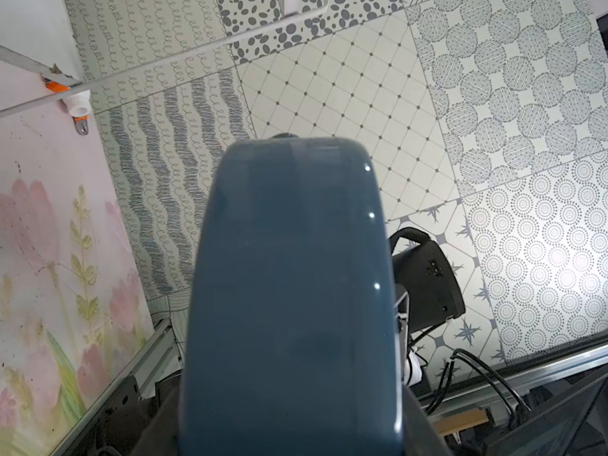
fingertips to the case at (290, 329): 3.3cm.
